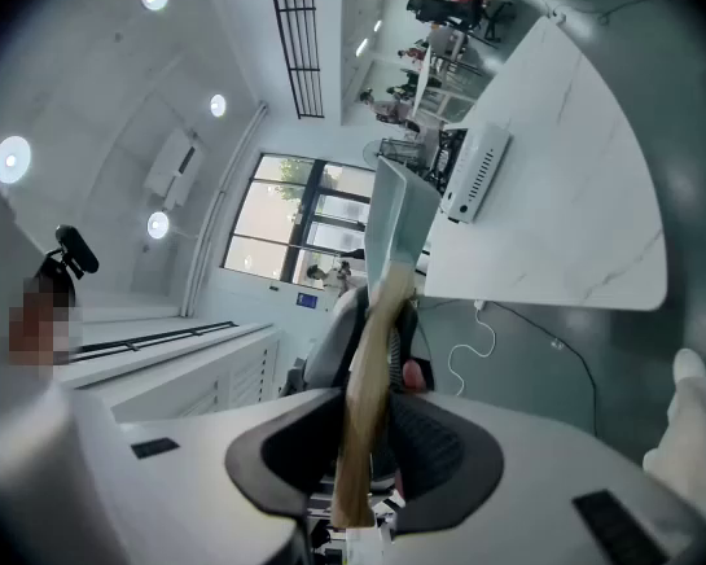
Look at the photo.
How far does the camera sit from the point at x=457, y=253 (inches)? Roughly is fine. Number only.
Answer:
21
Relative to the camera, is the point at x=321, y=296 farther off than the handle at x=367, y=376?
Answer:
Yes
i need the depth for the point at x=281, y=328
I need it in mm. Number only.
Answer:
4115
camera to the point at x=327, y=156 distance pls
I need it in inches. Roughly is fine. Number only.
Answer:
173
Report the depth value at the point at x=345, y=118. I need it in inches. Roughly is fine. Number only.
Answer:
170
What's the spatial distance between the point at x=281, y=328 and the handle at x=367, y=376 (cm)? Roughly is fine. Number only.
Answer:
443
